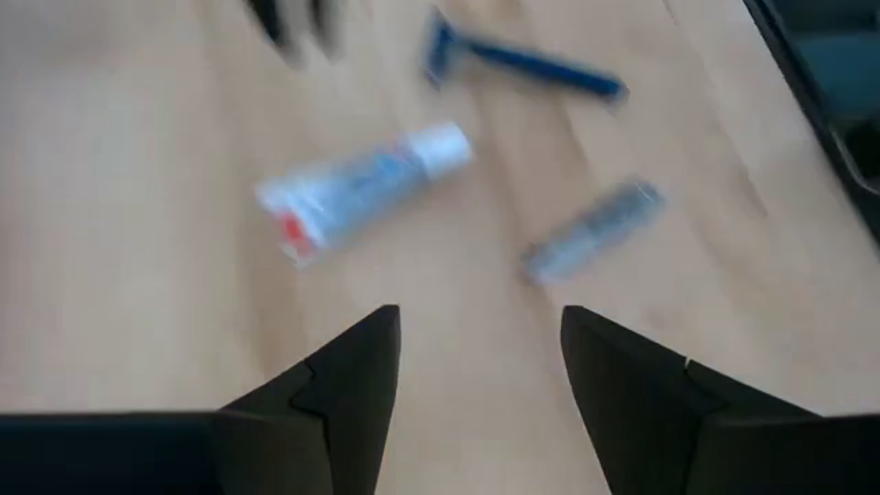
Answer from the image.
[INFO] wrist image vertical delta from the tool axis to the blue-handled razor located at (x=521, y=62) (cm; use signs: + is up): 7.1
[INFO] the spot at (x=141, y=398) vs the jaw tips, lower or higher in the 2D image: lower
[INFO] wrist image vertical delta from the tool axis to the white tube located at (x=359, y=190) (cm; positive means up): 1.1
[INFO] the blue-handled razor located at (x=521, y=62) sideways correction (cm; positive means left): -3.4
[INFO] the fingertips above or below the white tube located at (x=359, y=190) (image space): below
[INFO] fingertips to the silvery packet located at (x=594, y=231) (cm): 14.1
